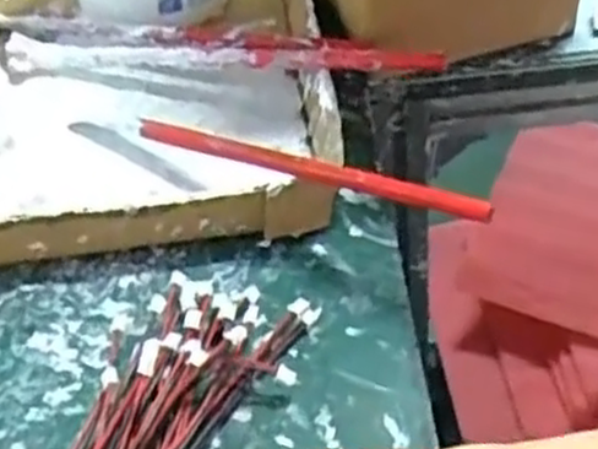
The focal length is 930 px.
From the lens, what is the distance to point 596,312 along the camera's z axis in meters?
0.988

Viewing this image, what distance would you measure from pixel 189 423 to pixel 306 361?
59 mm

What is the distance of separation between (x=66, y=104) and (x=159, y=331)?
0.597 feet

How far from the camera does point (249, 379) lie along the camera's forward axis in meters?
0.415

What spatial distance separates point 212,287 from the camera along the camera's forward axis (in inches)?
17.83

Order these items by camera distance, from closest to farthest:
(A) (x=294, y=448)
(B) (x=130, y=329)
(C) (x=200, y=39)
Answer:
(A) (x=294, y=448) < (B) (x=130, y=329) < (C) (x=200, y=39)

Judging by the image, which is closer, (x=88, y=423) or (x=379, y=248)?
(x=88, y=423)

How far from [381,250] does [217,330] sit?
9.2 centimetres

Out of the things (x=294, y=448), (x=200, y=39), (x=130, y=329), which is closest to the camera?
(x=294, y=448)

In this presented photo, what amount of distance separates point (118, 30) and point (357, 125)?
0.535 ft

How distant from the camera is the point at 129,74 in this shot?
56.6 centimetres

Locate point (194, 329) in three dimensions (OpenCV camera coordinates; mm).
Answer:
(-47, 47, 428)

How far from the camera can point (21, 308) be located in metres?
0.459

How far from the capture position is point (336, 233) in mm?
479

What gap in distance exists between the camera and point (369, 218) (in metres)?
0.480

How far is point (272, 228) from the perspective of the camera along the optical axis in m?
0.471

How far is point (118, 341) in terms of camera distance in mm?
439

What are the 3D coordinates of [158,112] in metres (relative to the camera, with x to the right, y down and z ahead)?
(-0.081, -0.065, 0.547)

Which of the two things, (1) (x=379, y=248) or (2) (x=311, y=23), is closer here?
(1) (x=379, y=248)

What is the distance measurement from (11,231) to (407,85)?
9.61 inches

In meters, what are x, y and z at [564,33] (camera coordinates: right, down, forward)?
(0.163, -0.117, 0.559)

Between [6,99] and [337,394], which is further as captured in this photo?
[6,99]

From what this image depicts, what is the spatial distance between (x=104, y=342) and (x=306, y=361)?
0.309 ft
